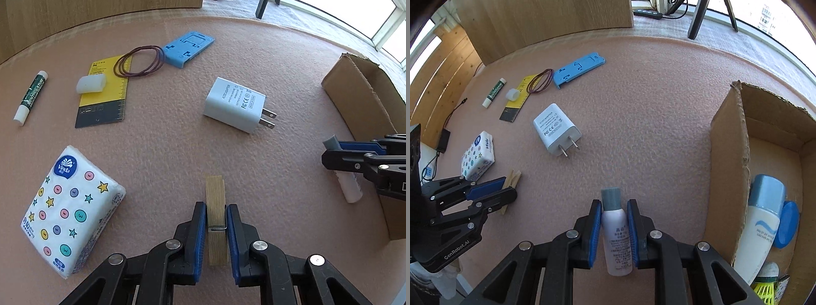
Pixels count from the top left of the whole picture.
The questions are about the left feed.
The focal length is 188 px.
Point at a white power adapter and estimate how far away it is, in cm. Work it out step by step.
Position in the image: (234, 103)
Edge pixels: (208, 93), (261, 116)
Size in pixels = √((261 − 208)² + (116 − 93)²) = 58 px
Actual size ≈ 4.6 cm
Depth = focal length × actual size / size in pixels = 188 × 4.6 / 58 = 14.9 cm
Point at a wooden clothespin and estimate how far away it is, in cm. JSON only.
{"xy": [215, 195], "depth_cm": 12.2}
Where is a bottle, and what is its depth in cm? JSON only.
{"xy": [351, 189], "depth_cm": 15.6}
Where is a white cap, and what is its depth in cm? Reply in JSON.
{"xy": [91, 84], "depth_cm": 13.9}
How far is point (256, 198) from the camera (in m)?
0.142
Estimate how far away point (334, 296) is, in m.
0.051
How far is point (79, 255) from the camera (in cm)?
7.9
